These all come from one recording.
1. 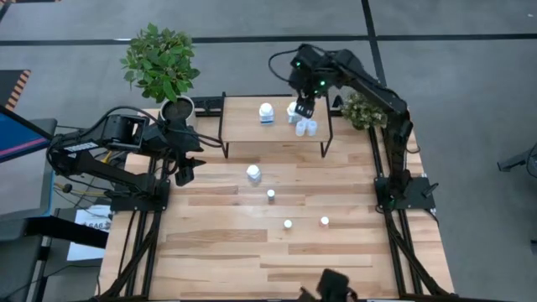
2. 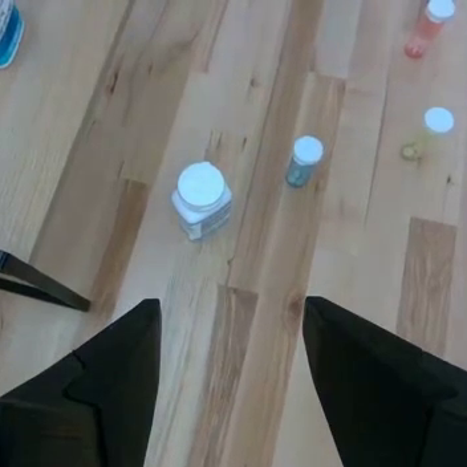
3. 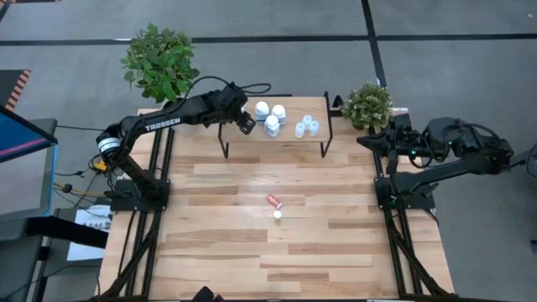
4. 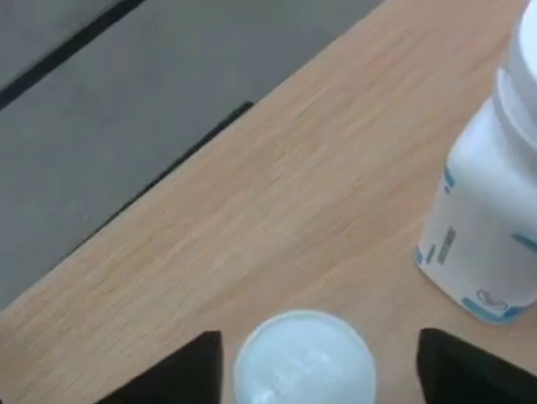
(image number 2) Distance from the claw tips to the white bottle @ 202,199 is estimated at 10 inches.
